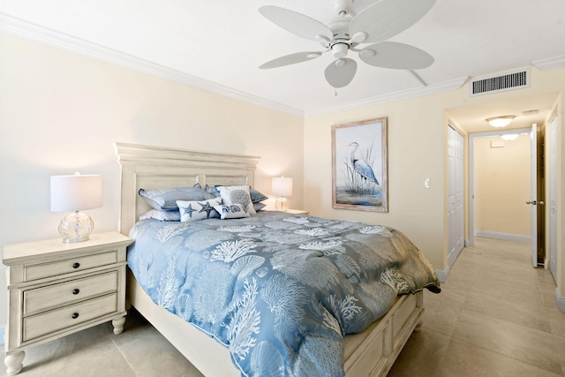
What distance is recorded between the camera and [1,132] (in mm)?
2020

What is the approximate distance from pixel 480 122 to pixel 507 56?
1.65 metres

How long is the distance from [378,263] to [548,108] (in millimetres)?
3289

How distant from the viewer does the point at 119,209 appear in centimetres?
256

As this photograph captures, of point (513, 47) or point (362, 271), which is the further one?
point (513, 47)

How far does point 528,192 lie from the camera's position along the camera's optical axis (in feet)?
17.1

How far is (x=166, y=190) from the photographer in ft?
8.64

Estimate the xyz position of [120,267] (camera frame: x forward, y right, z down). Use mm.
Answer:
(2158, -1335, 647)

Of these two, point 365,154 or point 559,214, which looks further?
point 365,154

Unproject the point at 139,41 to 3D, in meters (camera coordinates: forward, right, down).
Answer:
(2.31, -1.27, -1.29)

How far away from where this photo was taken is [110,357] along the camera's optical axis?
6.15 feet

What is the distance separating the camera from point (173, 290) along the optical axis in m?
1.66

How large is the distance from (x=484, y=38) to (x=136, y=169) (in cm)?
338

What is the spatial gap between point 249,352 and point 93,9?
245 centimetres

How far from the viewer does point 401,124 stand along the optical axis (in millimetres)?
3576

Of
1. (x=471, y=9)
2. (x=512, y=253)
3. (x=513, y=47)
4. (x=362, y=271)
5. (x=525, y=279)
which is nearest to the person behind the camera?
(x=362, y=271)

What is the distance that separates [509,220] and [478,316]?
422 cm

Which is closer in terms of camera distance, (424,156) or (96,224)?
(96,224)

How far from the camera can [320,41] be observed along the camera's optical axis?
1799 mm

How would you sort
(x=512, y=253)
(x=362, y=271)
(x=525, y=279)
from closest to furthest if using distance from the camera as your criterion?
(x=362, y=271) → (x=525, y=279) → (x=512, y=253)

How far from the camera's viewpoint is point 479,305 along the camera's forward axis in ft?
8.66

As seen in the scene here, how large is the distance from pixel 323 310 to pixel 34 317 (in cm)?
197

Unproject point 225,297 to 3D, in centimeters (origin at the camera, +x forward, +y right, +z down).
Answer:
(133, -29, 56)
